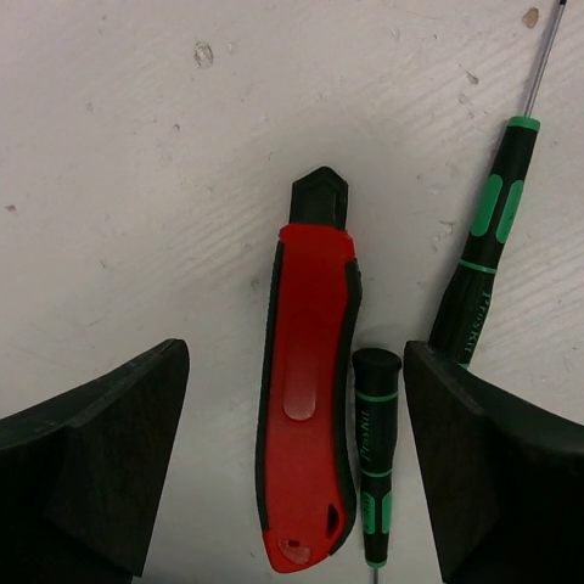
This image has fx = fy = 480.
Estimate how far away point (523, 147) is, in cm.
14.7
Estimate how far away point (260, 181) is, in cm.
16.6
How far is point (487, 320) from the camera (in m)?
0.170
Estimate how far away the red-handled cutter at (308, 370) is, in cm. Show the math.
Physical span: about 2.8 cm
Endpoints: (264, 369), (347, 371)
Span in pixels = sqrt((347 - 264)^2 + (371 - 369)^2) = 83 px
Distance = focal length * physical span / span in pixels = 480 * 2.8 / 83 = 16.2 cm
